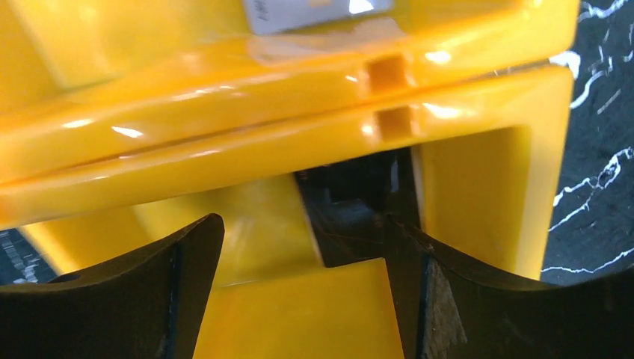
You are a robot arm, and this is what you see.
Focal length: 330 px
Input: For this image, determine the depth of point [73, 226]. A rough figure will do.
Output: ~5 inches
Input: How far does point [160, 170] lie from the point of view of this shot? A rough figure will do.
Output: ~3 inches
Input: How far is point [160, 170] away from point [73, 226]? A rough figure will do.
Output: ~3 inches
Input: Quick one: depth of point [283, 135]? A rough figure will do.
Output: ~3 inches
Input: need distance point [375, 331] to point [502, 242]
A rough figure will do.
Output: ~3 inches
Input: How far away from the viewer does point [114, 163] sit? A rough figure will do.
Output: ~3 inches
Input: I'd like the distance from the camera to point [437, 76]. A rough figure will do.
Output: ~3 inches
